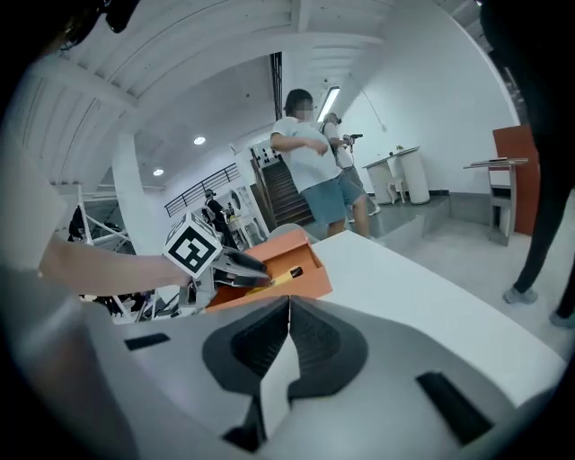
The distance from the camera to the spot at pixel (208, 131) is 530 centimeters.
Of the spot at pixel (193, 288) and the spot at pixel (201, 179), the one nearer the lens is the spot at pixel (193, 288).
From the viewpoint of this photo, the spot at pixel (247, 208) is 336 centimeters away.
